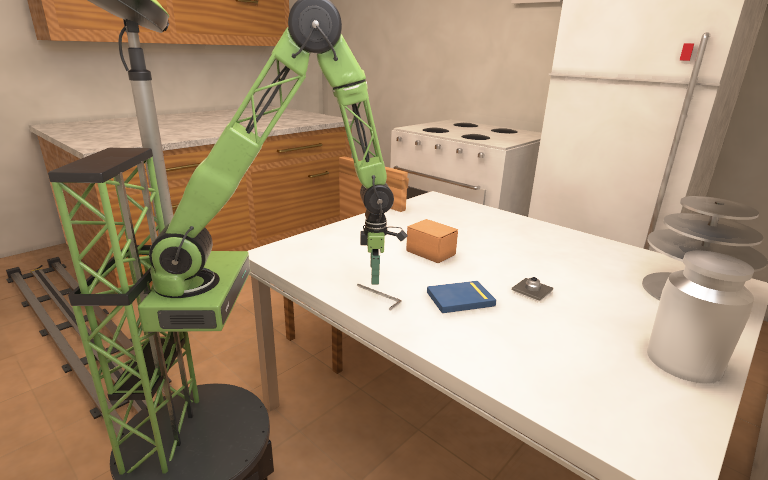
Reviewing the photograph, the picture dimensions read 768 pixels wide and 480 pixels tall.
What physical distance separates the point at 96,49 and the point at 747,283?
4098 mm

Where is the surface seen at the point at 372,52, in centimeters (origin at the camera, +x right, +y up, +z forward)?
(-10.9, 177.7, 428.8)

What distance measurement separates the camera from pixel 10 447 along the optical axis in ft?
5.76

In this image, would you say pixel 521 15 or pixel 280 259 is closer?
pixel 280 259

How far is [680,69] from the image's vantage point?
2014 mm

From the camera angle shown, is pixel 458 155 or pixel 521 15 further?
pixel 521 15

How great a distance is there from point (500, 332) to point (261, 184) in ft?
8.17

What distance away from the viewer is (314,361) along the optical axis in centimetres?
228.4

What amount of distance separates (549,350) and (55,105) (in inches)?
144.31

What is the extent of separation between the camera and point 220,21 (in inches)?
139.90

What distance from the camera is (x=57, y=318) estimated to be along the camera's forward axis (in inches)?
101.24

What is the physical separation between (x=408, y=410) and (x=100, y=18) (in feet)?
10.25

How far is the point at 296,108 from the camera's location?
4729 mm

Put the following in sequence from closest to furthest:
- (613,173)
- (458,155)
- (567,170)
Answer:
1. (613,173)
2. (567,170)
3. (458,155)

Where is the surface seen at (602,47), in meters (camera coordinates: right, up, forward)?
(1.062, 0.936, 2.200)

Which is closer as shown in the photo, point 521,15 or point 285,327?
point 285,327

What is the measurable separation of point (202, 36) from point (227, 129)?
2.89 metres

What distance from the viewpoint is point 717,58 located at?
1917mm

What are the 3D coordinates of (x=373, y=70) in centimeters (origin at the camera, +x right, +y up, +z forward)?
(-10.1, 162.5, 434.0)

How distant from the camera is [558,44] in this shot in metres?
2.33

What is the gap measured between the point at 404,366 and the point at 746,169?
8.512 ft

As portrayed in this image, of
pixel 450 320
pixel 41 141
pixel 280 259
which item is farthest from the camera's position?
pixel 41 141

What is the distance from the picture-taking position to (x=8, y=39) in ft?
9.68
